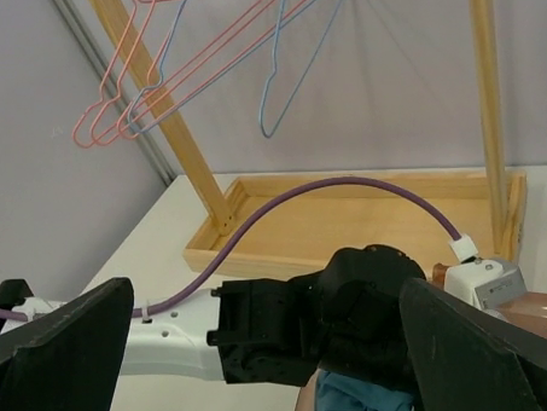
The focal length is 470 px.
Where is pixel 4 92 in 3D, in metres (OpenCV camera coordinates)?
(-0.520, -0.218, 0.912)

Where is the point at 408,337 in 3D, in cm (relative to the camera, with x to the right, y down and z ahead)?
(4.0, 4.0, 14.0)

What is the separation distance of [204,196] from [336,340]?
23.44 inches

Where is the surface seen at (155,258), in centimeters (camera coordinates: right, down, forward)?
(-25.5, 11.4, 101.5)

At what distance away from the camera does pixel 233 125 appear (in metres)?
1.066

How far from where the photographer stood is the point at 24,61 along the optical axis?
3.106 ft

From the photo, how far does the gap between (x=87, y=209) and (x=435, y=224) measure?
0.754 metres

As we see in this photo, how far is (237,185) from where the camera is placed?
1.031 m

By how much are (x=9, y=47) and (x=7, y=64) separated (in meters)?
0.032

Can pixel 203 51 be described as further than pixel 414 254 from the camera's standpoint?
Yes

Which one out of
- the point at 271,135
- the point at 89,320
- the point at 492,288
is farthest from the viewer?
the point at 271,135

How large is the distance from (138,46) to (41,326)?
2.437 feet

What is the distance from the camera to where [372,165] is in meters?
0.981

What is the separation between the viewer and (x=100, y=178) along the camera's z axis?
1.107 m

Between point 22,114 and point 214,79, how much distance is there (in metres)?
0.390

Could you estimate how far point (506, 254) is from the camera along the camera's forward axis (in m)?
0.647

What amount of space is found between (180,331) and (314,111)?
65.9 centimetres

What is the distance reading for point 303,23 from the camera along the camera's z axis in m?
0.826

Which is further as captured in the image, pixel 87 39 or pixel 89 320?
pixel 87 39

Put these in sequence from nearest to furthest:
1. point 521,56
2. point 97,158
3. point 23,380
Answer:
1. point 23,380
2. point 521,56
3. point 97,158

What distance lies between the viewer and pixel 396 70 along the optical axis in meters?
0.817

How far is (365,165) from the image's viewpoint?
989mm
